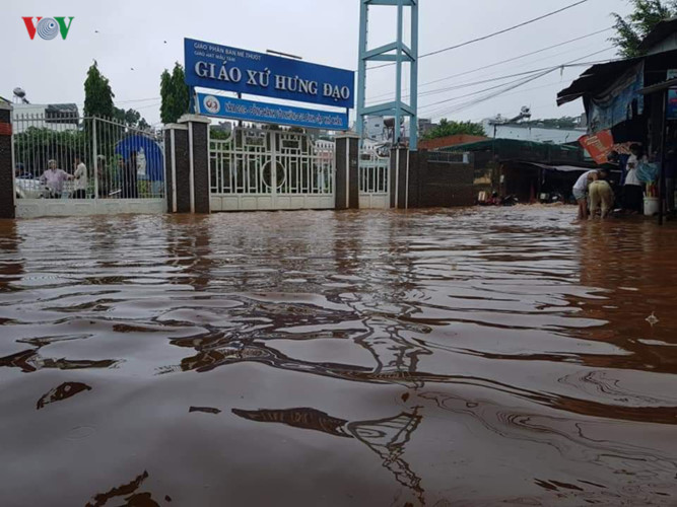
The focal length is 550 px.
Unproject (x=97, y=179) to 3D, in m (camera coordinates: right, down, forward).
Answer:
(-5.42, -1.66, 12.39)

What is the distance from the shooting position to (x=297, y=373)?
4.82 ft

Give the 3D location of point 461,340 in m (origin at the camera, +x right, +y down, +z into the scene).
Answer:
(0.40, 0.29, 1.81)

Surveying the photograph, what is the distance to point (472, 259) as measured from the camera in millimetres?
4137

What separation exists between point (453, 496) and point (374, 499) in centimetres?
13

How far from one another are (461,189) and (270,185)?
842 centimetres

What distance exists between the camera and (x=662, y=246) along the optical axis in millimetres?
4949

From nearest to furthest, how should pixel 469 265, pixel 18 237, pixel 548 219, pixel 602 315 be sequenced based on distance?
pixel 602 315 < pixel 469 265 < pixel 18 237 < pixel 548 219

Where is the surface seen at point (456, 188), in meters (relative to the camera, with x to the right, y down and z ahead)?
(4.52, -2.51, 21.09)

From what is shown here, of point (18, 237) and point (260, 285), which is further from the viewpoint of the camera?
point (18, 237)

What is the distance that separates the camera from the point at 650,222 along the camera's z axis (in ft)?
28.8

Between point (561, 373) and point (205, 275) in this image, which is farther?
point (205, 275)

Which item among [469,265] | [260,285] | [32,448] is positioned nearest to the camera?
[32,448]

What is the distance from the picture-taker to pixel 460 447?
3.40ft

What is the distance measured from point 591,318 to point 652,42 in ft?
34.4

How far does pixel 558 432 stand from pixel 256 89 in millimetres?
15911

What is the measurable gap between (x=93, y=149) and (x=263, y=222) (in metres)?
5.04

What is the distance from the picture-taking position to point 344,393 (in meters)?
1.31

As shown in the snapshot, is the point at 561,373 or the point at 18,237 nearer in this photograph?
the point at 561,373

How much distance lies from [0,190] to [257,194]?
21.8ft

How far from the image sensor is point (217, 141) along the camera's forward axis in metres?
15.2

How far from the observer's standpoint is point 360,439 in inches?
41.9

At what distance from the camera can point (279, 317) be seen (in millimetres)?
2129
